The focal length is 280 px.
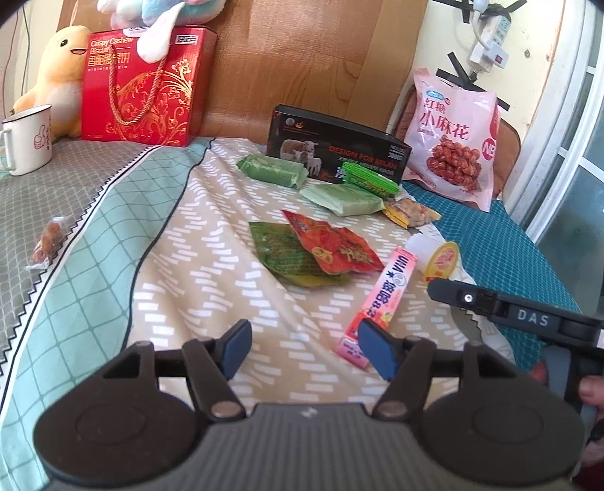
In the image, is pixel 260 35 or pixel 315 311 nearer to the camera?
pixel 315 311

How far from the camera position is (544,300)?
29.0 centimetres

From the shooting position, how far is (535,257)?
1.291ft

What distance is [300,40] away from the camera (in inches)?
14.90

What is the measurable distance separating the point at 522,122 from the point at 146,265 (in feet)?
2.727

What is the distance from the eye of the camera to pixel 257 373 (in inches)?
5.77

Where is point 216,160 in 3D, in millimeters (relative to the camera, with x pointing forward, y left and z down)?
(336, 121, -129)

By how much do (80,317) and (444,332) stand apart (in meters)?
0.269

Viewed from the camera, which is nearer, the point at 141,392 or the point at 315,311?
the point at 141,392

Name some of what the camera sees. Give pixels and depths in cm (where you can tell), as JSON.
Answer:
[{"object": "red box", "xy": [145, 87], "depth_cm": 31.0}, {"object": "bed", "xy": [94, 211], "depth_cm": 19.9}, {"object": "wooden headboard", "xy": [302, 56], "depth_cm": 40.1}, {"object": "yellow plush duck", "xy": [56, 75]}, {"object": "pink stick", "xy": [381, 298], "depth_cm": 18.8}, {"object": "white mug", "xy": [28, 138]}]

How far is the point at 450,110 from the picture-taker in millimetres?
423

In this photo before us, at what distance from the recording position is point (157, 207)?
0.764 ft

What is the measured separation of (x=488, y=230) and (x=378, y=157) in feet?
0.747

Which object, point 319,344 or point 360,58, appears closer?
point 319,344

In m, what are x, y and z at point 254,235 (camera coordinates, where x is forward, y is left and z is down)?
(0.237, 0.047, -0.021)

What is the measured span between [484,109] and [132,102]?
23.83 inches

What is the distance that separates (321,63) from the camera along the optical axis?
0.412 meters

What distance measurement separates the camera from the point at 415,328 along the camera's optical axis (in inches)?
8.00
